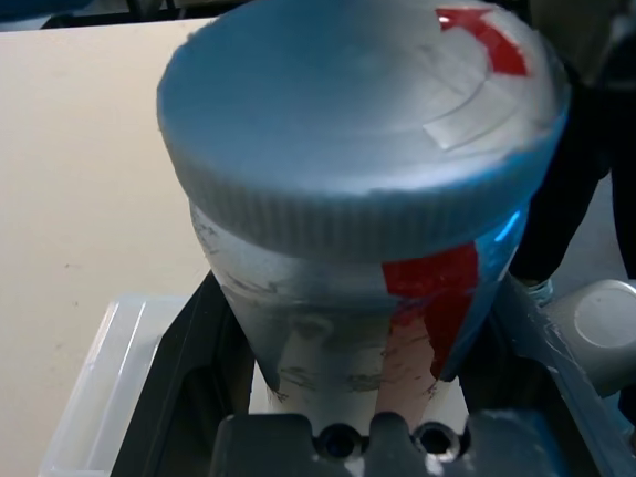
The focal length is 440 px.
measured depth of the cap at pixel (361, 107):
5 cm
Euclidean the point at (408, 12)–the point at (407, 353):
5 cm
